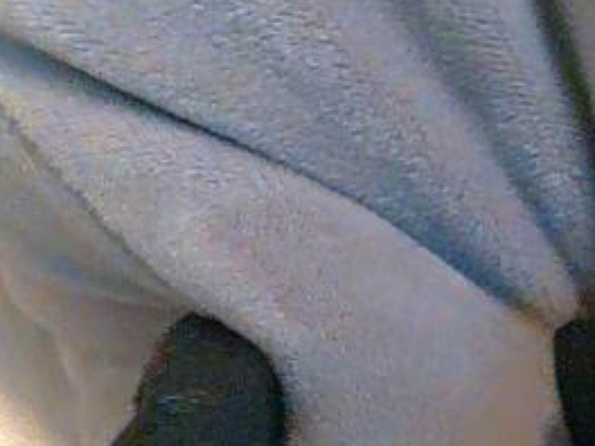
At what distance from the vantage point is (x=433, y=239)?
87 mm

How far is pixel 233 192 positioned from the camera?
0.081 m

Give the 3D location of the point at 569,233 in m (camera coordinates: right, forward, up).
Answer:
(0.027, 0.090, -0.001)

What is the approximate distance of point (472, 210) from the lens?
0.087 m

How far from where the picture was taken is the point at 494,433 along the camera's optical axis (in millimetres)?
84

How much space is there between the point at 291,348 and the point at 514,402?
0.023 meters

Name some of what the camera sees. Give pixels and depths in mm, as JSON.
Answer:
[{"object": "pillow", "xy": [402, 424], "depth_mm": 80}]

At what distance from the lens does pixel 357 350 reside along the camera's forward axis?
81 millimetres

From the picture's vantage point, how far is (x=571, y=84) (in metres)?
0.084

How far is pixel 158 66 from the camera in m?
0.077

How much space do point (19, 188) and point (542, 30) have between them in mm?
49

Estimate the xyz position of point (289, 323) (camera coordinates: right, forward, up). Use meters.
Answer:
(-0.001, 0.081, -0.009)

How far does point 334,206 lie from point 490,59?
0.019 meters

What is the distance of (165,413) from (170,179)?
0.021 metres

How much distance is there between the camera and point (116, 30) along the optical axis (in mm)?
76
